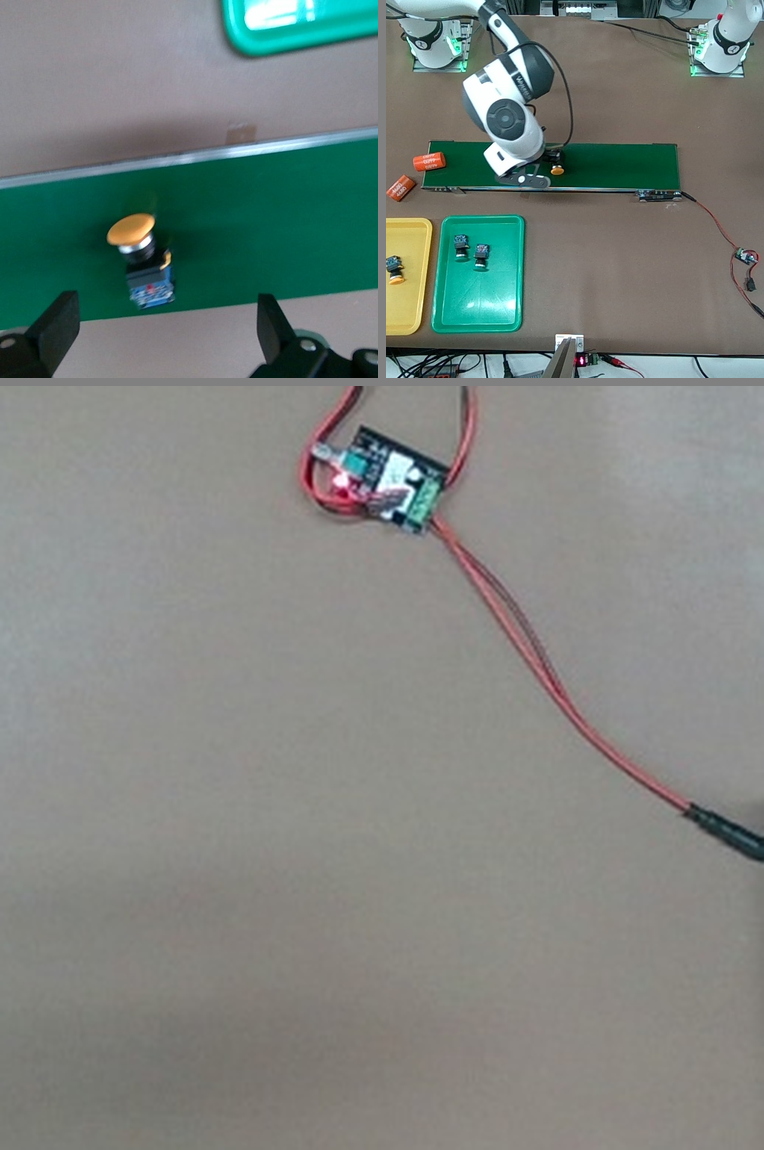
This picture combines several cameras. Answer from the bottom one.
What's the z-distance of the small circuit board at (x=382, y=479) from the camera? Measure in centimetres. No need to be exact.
55 centimetres
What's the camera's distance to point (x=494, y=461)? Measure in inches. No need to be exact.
22 inches
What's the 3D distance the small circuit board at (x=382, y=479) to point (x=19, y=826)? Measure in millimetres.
260 millimetres
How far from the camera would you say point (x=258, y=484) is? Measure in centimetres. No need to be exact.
57 centimetres
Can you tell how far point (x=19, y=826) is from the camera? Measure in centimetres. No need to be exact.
61 centimetres
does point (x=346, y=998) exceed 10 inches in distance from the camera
yes
